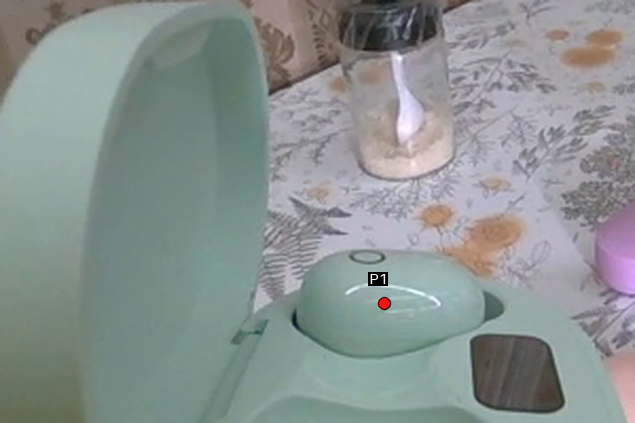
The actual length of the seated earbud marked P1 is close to 0.02 metres.
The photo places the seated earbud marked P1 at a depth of 0.09 metres.
